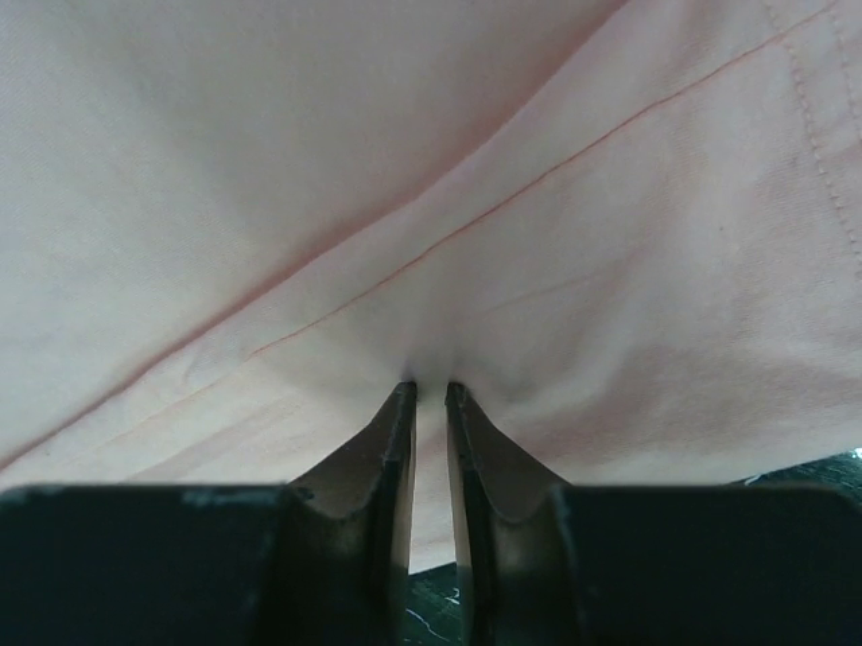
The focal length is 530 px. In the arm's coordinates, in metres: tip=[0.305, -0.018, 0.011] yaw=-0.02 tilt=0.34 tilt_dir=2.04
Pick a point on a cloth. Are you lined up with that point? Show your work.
Cloth: pixel (582, 209)
Where the gripper would land: (431, 393)
Offset right in the picture ≈ 0.035 m
Offset up in the picture ≈ 0.057 m
Picture right, in the arm's axes = (cos(yaw), sin(yaw)) = (cos(-0.02), sin(-0.02)) = (1.000, -0.020)
Picture up, in the arm's axes = (-sin(yaw), cos(yaw)) = (0.020, 1.000)
Move = offset right × picture right + offset up × picture up = 0.035 × (1.000, -0.020) + 0.057 × (0.020, 1.000) = (0.036, 0.056) m
Goal = tip + move = (0.305, -0.018) + (0.036, 0.056) = (0.341, 0.038) m
Length of the move = √(0.036² + 0.056²) = 0.067 m
Lined up (within 0.02 m)? 0.067 ≥ 0.02, so no
